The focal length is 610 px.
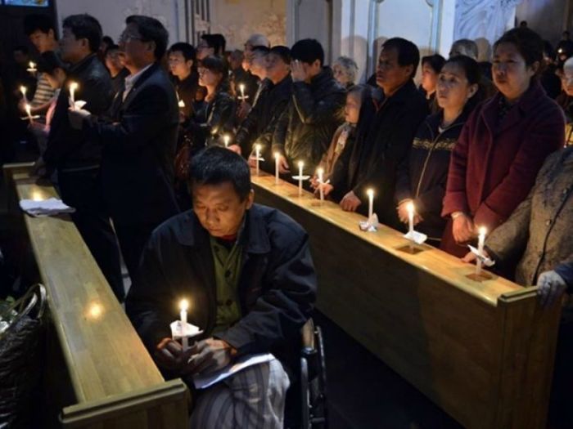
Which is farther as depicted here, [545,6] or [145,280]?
[545,6]

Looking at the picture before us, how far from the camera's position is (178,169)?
4914 mm

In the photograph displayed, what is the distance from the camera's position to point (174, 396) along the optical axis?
154cm

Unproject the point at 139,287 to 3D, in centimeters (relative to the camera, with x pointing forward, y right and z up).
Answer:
(209, -50, -25)

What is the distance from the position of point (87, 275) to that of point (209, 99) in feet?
12.1

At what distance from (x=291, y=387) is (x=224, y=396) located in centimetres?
25

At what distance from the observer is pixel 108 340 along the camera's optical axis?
184 centimetres

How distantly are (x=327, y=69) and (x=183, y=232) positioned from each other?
2667 millimetres

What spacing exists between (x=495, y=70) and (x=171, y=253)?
68.8 inches

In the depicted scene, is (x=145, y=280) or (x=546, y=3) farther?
(x=546, y=3)

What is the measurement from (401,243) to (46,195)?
2156 millimetres

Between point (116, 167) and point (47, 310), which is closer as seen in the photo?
point (47, 310)

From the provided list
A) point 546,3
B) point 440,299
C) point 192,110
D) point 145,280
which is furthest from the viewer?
point 546,3

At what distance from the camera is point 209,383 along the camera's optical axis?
1.85m

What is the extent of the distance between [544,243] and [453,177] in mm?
664

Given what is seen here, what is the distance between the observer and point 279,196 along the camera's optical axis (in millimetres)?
3928

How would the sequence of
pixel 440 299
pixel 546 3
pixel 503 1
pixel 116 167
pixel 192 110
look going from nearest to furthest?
1. pixel 440 299
2. pixel 116 167
3. pixel 192 110
4. pixel 503 1
5. pixel 546 3

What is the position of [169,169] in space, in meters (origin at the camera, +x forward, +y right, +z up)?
(3.49, -0.67, 0.26)

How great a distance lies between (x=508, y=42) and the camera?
110 inches

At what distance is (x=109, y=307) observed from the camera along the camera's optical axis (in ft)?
6.72

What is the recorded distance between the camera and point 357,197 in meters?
3.54

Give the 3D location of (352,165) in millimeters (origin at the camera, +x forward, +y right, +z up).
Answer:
(3742, 404, 301)

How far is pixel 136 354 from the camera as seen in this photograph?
5.76ft
